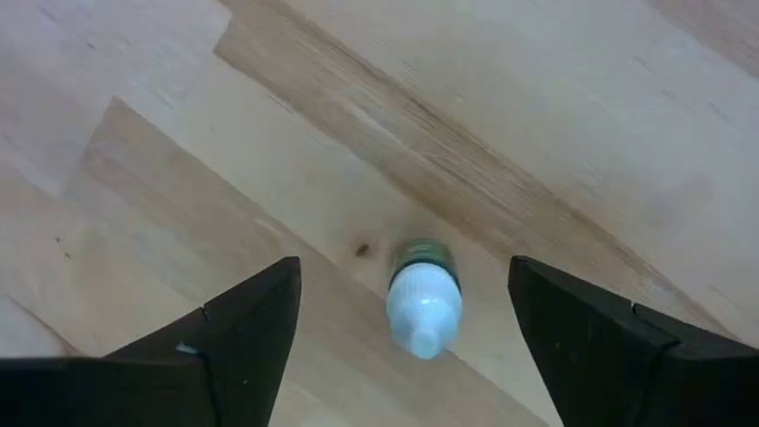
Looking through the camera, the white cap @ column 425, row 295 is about 0.084 m away.
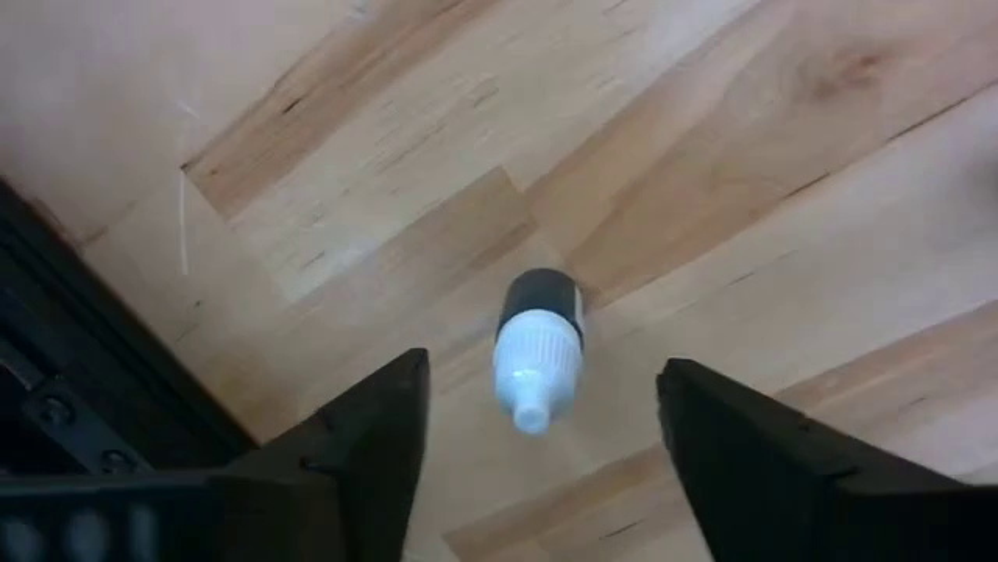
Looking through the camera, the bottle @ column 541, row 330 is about 0.097 m away.
